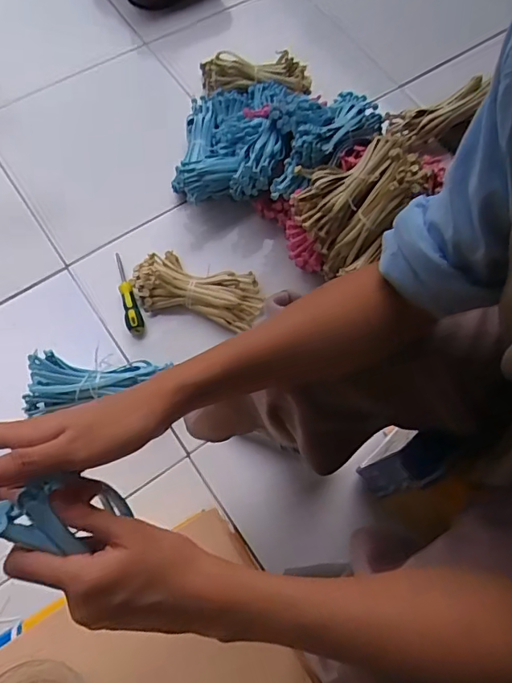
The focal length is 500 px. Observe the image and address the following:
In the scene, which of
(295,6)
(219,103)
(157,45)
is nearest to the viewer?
(219,103)

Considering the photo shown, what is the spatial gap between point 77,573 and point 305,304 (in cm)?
22.2

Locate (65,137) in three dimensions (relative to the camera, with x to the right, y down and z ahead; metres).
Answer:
(-0.424, -0.455, 1.111)

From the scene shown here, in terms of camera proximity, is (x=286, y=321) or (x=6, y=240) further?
(x=6, y=240)

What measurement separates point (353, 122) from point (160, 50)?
520 millimetres

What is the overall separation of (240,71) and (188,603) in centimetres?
92.9

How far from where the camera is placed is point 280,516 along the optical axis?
29.13 inches

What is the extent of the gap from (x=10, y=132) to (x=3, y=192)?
0.165 metres

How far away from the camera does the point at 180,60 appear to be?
1114 mm

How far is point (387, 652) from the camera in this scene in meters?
0.293

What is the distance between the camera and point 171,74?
3.704ft

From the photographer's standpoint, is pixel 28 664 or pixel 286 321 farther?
pixel 28 664

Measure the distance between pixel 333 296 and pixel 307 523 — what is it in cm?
47.7

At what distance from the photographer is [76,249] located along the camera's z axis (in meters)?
1.389

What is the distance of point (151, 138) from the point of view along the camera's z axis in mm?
1259

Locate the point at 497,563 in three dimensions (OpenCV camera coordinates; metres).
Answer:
(0.165, 0.152, 0.339)

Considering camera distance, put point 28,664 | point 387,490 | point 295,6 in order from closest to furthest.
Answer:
point 28,664 → point 387,490 → point 295,6

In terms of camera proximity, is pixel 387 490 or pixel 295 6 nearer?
pixel 387 490

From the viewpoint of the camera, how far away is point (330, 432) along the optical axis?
1.448 feet

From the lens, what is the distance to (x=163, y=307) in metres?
0.832

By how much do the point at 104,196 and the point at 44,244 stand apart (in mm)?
204

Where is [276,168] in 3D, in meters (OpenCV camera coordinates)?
(0.034, -0.283, 0.812)

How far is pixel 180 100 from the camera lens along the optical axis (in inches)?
47.51
